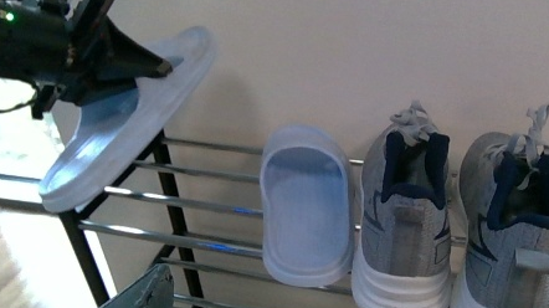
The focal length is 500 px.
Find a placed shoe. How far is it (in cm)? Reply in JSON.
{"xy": [403, 267], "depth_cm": 37.5}
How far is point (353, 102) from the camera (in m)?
0.57
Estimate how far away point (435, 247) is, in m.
0.38
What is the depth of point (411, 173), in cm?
41.2
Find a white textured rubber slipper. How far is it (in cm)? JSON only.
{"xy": [306, 180], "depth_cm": 47.3}
